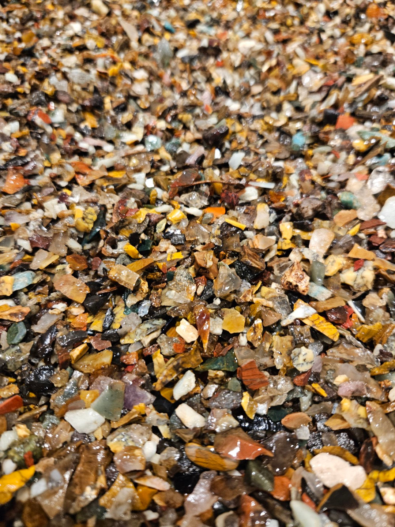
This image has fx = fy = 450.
distance camera pixel 11,299
[1] 0.011 m
[2] 0.117 m
[3] 0.053 m
[4] 0.024 m
=> [2] 0.117 m
distance camera the white stone chip at 337,471
[1] 0.176 m
[2] 0.093 m
=> [2] 0.093 m
distance camera pixel 214,255
[1] 0.041 m
[2] 0.206 m
[3] 0.121 m
[4] 0.071 m
=> [3] 0.121 m
distance camera pixel 158,266
[1] 0.074 m
[2] 0.119 m
=> [2] 0.119 m
distance camera pixel 142,348
[1] 0.109 m
[2] 0.177 m
[3] 0.286 m
[4] 0.067 m
=> [1] 0.109 m
